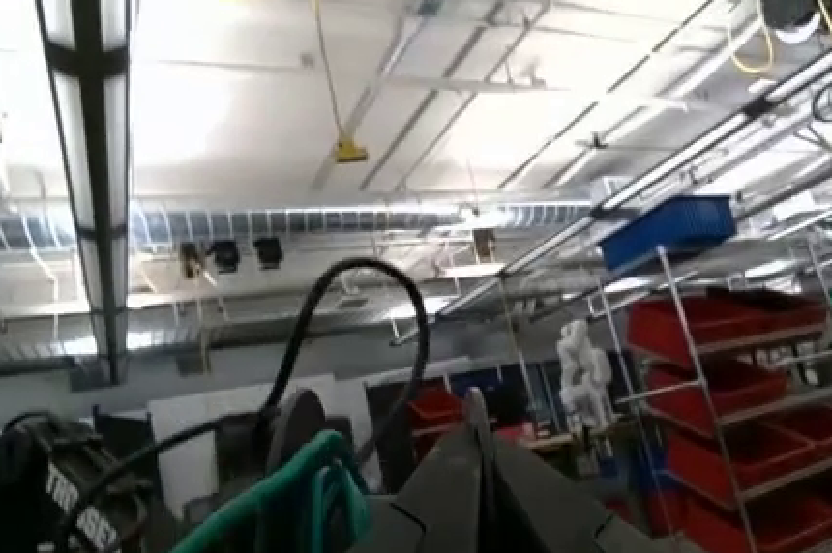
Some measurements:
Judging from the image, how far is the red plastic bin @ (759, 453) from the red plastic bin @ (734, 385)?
Around 0.320 m.
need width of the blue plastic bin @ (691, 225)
Just about 0.222 m.
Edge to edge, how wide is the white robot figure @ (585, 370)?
0.253 m, roughly.
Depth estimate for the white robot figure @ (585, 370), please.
Somewhere near 3.314 m.
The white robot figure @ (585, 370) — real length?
It's about 0.560 m long.
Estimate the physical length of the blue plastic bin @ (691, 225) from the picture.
Around 0.609 m long.
